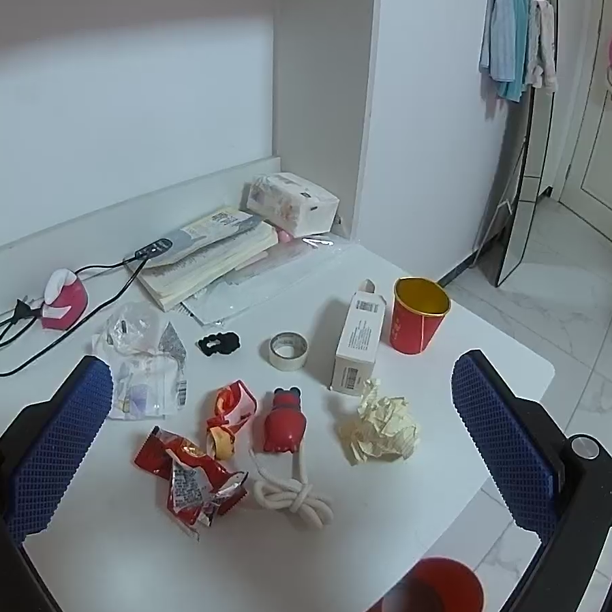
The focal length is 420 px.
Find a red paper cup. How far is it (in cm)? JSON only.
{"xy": [418, 315], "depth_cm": 45.3}
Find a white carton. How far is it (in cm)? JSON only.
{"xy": [356, 343], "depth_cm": 43.6}
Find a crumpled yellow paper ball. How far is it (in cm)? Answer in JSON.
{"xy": [380, 424], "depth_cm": 35.8}
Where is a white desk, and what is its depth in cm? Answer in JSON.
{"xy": [159, 585], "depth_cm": 26.0}
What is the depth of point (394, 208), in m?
1.181
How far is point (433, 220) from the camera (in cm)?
140.1
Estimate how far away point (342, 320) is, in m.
0.551
